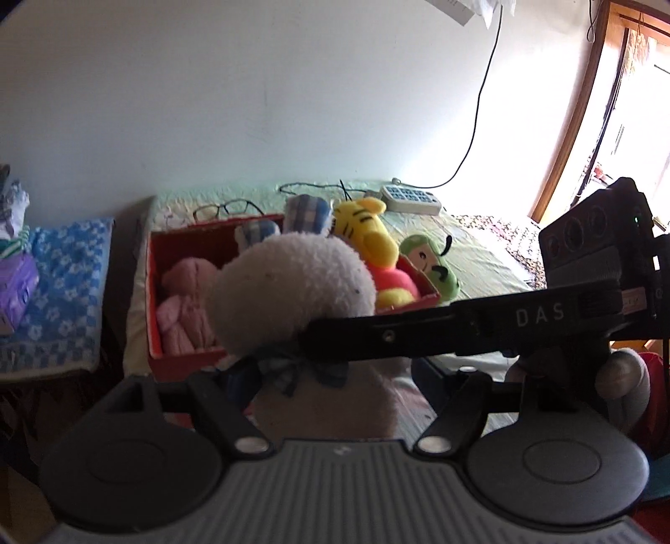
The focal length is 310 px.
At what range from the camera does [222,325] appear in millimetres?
120

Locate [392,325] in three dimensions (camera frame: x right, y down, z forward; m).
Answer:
(0.015, 0.015, 0.101)

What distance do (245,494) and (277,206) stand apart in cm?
69.4

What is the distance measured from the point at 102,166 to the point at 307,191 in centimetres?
53.9

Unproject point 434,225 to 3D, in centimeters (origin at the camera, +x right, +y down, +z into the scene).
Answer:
(22.7, -13.9, 77.5)

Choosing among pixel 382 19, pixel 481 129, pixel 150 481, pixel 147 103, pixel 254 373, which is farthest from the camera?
pixel 481 129

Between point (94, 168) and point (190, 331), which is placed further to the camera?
point (94, 168)

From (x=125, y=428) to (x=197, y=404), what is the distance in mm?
25

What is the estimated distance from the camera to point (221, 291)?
0.389 feet

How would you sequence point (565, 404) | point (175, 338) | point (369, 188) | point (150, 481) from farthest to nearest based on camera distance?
point (369, 188) > point (175, 338) > point (565, 404) > point (150, 481)

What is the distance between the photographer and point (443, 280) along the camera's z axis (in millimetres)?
497

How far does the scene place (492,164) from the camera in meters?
1.112

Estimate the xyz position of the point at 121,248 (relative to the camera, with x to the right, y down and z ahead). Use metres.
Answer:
(-0.606, -0.082, 0.680)

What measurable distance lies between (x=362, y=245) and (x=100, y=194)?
2.245 ft

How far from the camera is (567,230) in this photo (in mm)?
161

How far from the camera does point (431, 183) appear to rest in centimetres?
103.6

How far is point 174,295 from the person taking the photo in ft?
0.969

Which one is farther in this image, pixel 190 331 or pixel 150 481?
pixel 190 331

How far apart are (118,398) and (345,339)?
0.258ft

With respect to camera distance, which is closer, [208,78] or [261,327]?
[261,327]

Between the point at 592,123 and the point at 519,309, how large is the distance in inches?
72.30

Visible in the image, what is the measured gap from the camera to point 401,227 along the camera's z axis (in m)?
0.726

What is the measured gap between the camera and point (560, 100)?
1.003 m
